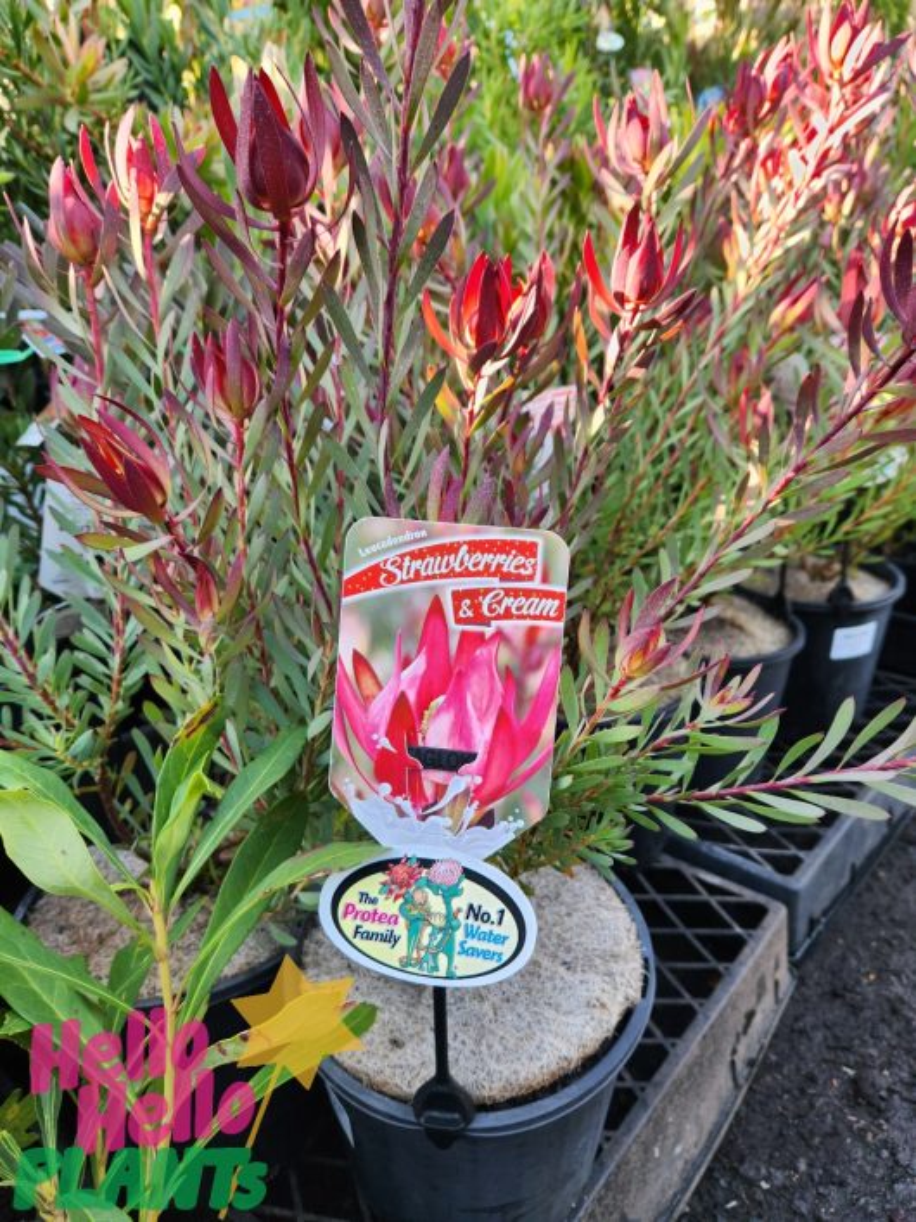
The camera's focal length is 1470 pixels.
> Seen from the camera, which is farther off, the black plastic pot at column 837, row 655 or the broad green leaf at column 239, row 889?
the black plastic pot
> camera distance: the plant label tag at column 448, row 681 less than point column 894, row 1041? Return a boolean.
true
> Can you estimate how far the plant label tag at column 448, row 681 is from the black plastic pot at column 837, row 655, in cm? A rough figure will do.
76 cm
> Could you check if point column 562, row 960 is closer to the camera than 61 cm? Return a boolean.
false
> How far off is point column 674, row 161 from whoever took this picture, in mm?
744 mm
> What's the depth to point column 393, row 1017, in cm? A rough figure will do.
77 cm
